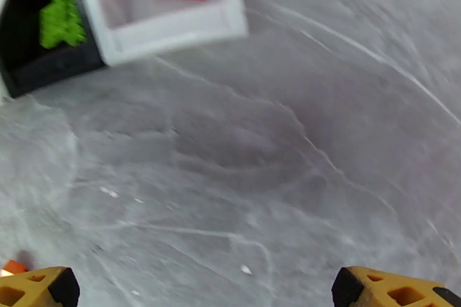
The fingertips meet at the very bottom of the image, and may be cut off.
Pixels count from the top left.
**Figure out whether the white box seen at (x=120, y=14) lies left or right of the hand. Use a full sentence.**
Relative to my fingers, the white box seen at (x=120, y=14) is on my left.

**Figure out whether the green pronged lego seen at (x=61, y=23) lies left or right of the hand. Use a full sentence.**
Relative to my fingers, the green pronged lego seen at (x=61, y=23) is on my left.

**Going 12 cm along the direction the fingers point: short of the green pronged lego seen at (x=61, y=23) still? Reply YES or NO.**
YES.

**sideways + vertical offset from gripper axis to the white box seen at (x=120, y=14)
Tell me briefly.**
Shift 3.1 in to the left and 2.9 in up.

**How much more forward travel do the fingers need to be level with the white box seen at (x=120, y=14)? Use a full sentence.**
Only counting the approach direction, the white box seen at (x=120, y=14) is forward of the fingertip plane by 9.0 in.

